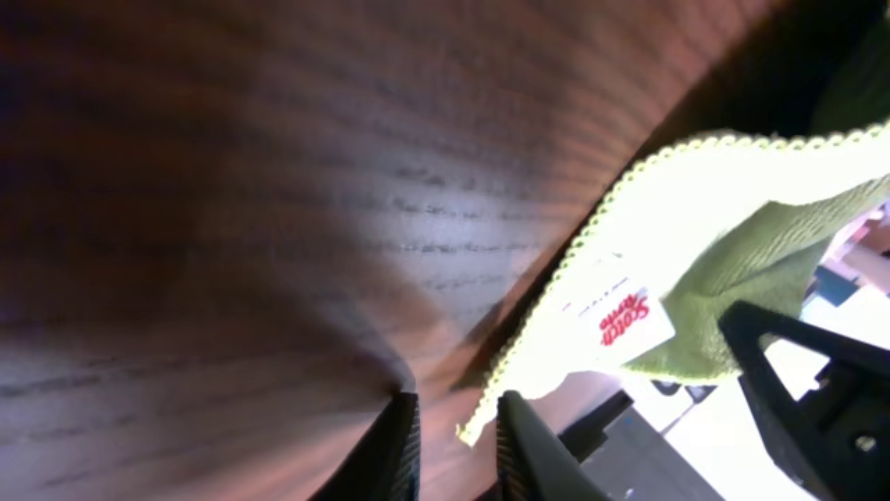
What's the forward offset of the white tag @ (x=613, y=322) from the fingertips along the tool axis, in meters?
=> roughly 0.054 m
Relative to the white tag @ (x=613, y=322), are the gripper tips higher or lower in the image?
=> lower
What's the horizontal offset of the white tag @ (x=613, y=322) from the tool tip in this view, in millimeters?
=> right: 56 mm
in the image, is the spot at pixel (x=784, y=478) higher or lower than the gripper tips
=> lower
